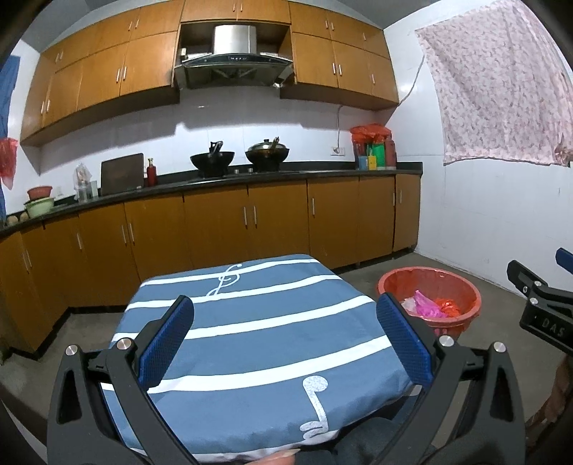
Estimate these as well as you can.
**What's the z-distance of the matt blue-and-white striped cloth at x=265, y=343 from the camera (centimetres)? Reply in plain English.**
The depth is 33.4 cm.

**I want to know how far the spot at pixel x=290, y=186 is from the camera. Answer in centimetres. Reply in plain English.**
I'd estimate 132.8 cm.

**Which sits in front relative to the camera, the spot at pixel x=266, y=407 or the spot at pixel x=266, y=83? Reply in plain English.**
The spot at pixel x=266, y=407, it seems.

